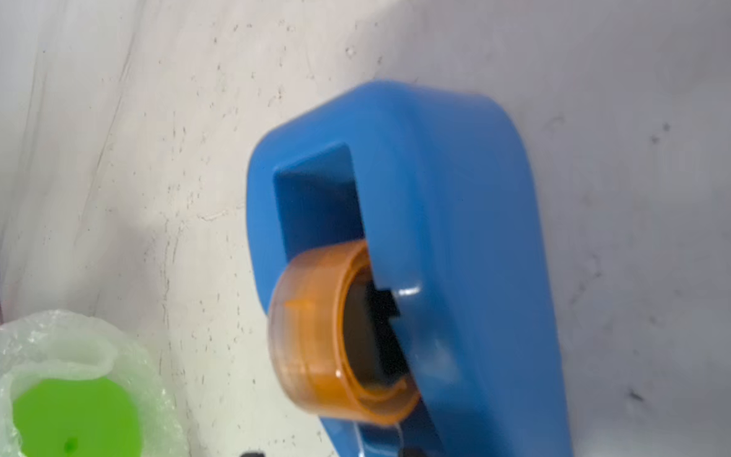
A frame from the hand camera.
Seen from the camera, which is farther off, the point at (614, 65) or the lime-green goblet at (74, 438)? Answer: The lime-green goblet at (74, 438)
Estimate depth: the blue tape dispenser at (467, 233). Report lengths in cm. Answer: Approximately 8.1cm
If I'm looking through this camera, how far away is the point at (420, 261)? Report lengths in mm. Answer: Approximately 76mm
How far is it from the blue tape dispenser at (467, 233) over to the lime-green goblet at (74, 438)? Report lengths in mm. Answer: Approximately 211mm
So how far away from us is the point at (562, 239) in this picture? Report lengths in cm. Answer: Approximately 10.8cm
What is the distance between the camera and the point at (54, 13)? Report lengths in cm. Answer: Approximately 28.0cm
